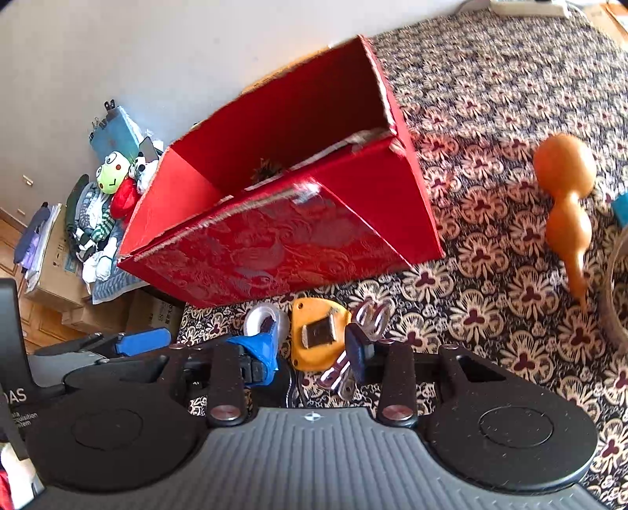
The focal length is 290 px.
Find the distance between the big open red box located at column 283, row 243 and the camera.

The depth is 208mm.

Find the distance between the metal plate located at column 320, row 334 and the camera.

The depth is 223mm.

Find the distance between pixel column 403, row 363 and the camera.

The depth is 76mm.

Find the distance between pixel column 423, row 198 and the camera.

The depth is 168mm.

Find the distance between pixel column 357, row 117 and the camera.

The depth is 309mm.

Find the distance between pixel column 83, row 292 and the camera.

The depth is 861mm.

